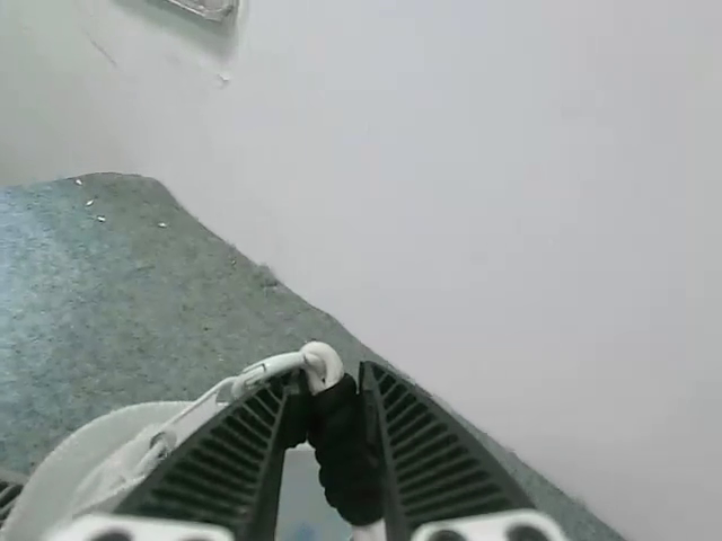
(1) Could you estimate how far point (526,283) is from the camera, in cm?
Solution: 45.7
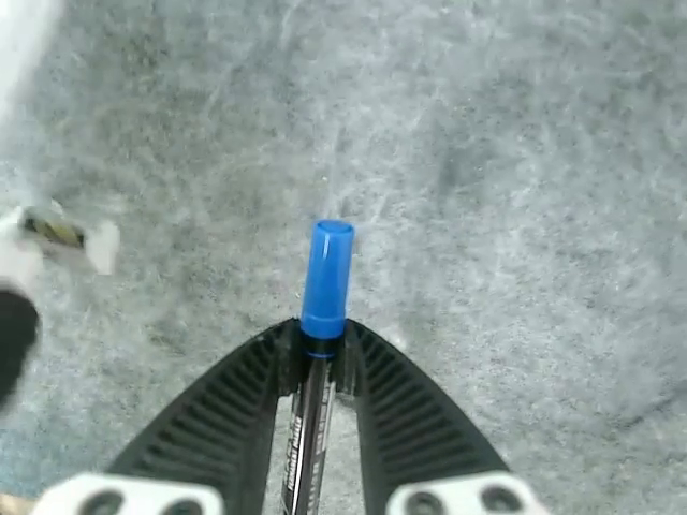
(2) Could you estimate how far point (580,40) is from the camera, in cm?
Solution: 17.6
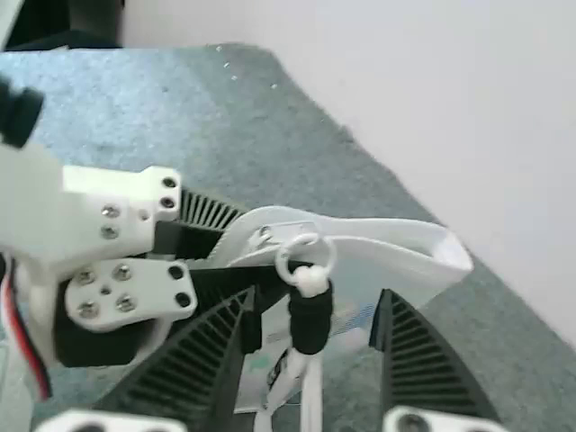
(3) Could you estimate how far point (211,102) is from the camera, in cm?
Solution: 59.4
